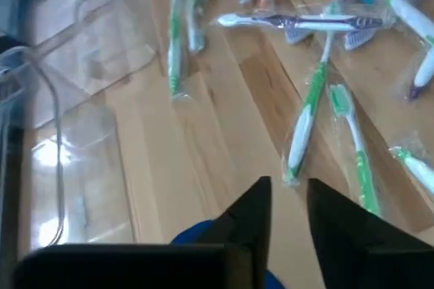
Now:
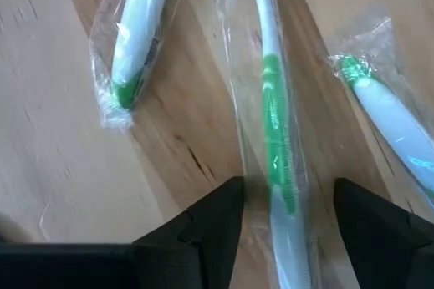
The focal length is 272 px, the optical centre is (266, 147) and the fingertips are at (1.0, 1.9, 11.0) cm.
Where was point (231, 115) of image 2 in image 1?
[343, 180]
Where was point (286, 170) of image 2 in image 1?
[373, 202]
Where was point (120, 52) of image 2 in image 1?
[292, 154]
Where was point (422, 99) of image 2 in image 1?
out of view
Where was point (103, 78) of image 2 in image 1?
[285, 165]
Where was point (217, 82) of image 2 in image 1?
[335, 164]
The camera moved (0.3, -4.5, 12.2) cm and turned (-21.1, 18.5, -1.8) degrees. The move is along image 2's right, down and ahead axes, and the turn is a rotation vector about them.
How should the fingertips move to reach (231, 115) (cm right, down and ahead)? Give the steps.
Match in image 1: (343, 180)
Lens distortion: small
Corrected for the turn = (343, 180) rotated by (21.1, -18.5, 1.8) degrees = (253, 79)
Disparity in y = 79 - 115 = -36 px
Pixels from centre = 79 - 147 = -68 px
Depth = (focal length × move down - pixels from centre × move ahead) / disparity = (272 × (-4.5) - (-68) × 12.2) / (-36) = (-1224 - (-829.6)) / (-36) = -394.4 / (-36) = 11.0 cm
Right of the camera = (x - centre x) × depth / focal length = (231 - 266) × 11.0 / 272 = -1.4 cm
Down from the camera = (y - centre y) × depth / focal length = (115 - 147) × 11.0 / 272 = -1.3 cm
From the fingertips = (right, down, depth) - fingertips = (-1.4, -1.3, 11.0) - (1.0, 1.9, 11.0) = (-2.4, -3.2, 0.0) cm
Between the fingers? no
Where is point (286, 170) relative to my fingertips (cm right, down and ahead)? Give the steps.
Match in image 1: (373, 202)
Lens distortion: small
Corrected for the turn = (373, 202) rotated by (21.1, -18.5, 1.8) degrees = (279, 101)
Disparity in y = 101 - 170 = -69 px
Pixels from centre = 101 - 147 = -46 px
Depth = (focal length × move down - pixels from centre × move ahead) / disparity = (272 × (-4.5) - (-46) × 12.2) / (-69) = (-1224 - (-561.2)) / (-69) = -662.8 / (-69) = 9.6 cm
Right of the camera = (x - centre x) × depth / focal length = (286 - 266) × 9.6 / 272 = 0.7 cm
Down from the camera = (y - centre y) × depth / focal length = (170 - 147) × 9.6 / 272 = 0.8 cm
From the fingertips = (right, down, depth) - fingertips = (0.7, 0.8, 9.6) - (1.0, 1.9, 11.0) = (-0.3, -1.1, -1.4) cm
Between the fingers? maybe
